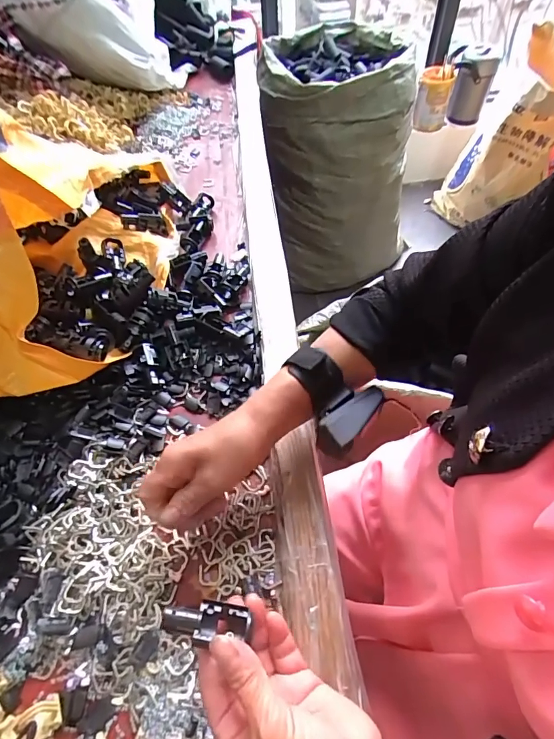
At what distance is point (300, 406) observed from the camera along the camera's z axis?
0.35 metres

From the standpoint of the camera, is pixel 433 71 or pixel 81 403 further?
pixel 433 71

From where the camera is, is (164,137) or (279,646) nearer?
(279,646)

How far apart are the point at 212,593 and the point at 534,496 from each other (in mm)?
257

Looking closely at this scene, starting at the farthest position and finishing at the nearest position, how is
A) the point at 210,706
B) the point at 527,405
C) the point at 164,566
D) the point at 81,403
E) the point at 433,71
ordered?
the point at 433,71
the point at 81,403
the point at 164,566
the point at 210,706
the point at 527,405

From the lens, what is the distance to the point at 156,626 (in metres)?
0.33

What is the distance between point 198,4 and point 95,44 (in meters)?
0.32

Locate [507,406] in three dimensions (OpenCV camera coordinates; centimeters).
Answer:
(11.9, 1.9, 21.9)

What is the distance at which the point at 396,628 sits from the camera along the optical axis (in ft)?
1.10

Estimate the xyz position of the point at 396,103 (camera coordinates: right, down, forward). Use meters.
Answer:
(0.266, -0.591, 0.941)

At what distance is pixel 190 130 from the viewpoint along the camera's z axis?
812 millimetres

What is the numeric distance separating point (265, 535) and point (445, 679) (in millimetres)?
165

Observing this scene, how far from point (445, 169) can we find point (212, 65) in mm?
1148

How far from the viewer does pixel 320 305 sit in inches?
58.86

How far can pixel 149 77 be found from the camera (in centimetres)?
80.2

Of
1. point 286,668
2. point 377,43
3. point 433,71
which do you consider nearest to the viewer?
point 286,668

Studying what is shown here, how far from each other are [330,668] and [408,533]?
0.12m

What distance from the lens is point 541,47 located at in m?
1.20

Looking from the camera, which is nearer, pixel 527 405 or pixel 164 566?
pixel 527 405

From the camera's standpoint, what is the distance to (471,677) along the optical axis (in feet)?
0.92

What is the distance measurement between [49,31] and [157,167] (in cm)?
37.6

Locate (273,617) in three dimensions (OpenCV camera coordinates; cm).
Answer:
(-0.2, 15.9, 27.1)

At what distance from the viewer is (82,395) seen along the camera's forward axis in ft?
1.42
